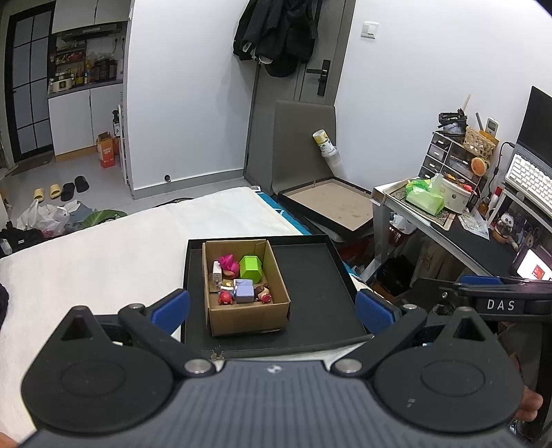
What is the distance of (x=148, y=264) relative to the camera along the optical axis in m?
0.64

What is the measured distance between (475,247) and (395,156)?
64.9cm

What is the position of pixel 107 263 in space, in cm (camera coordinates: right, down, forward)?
(-46.5, 9.4, 61.0)

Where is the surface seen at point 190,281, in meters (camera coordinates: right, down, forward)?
(-0.210, 0.129, 0.621)

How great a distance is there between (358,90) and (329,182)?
0.50 meters

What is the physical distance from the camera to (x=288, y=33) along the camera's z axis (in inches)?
45.15

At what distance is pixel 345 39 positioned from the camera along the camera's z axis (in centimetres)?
101.4

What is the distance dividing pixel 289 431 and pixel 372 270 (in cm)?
107.8

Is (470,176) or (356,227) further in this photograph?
(356,227)

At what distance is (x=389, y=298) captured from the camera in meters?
1.01

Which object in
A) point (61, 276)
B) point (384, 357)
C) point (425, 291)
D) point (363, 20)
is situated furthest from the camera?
point (363, 20)

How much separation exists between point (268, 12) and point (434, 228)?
1471mm

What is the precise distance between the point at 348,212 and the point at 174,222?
26.79 inches

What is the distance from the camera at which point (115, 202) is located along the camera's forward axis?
162.4 cm

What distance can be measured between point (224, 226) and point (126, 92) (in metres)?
1.24

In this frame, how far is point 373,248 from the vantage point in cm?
119.5

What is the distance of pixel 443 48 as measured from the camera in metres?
0.64

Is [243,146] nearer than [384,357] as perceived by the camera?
No

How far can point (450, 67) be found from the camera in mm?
659

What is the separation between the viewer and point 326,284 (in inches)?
26.31

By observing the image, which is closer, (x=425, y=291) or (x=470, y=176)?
(x=425, y=291)

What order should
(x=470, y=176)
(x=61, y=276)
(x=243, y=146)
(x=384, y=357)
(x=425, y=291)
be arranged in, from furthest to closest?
(x=243, y=146), (x=470, y=176), (x=61, y=276), (x=425, y=291), (x=384, y=357)

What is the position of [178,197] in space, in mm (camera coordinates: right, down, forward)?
(-696, -238, 1795)
